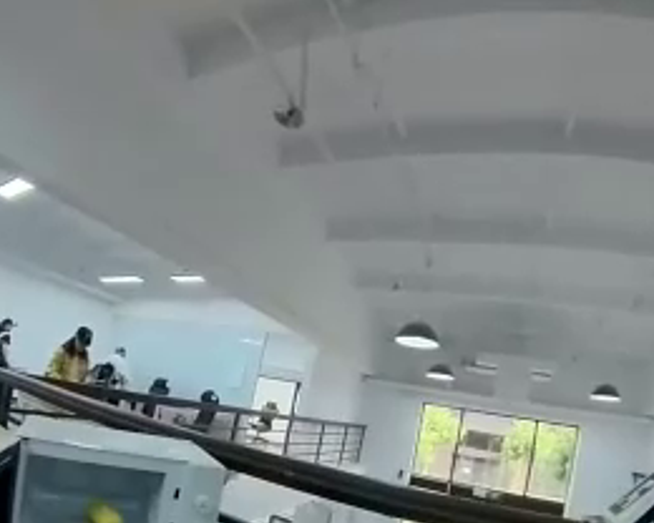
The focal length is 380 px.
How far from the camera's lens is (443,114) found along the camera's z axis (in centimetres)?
336.7

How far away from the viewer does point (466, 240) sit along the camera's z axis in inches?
176.86

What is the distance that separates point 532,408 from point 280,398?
4156 millimetres

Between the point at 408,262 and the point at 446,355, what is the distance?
6.079ft

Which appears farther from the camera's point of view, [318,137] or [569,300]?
[569,300]

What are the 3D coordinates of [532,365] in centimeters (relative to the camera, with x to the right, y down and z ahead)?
(341.5, 157.0, 573.9)

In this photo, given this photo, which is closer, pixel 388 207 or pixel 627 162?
pixel 627 162

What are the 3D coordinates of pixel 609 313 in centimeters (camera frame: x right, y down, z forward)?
(398.0, 51.4, 472.6)

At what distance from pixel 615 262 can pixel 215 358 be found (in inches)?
222.83

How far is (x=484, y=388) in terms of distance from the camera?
5800mm

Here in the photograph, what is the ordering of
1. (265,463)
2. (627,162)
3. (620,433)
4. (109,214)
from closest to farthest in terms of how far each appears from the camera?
(265,463) → (109,214) → (627,162) → (620,433)

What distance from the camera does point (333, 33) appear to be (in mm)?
2497

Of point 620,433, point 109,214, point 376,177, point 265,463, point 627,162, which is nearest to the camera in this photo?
point 265,463

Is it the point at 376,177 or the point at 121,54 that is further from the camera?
the point at 376,177

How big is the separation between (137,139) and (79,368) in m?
2.167

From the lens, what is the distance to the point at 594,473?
4.965m

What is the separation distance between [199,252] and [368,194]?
2.106m

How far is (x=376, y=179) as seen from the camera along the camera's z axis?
421.9 centimetres

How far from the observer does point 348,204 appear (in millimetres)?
4733

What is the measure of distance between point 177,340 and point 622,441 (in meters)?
7.764

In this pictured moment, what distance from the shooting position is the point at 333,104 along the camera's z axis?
3.399m

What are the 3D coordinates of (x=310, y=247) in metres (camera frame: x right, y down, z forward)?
(-0.209, -0.184, 5.007)

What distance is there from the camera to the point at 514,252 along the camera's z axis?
4581 mm
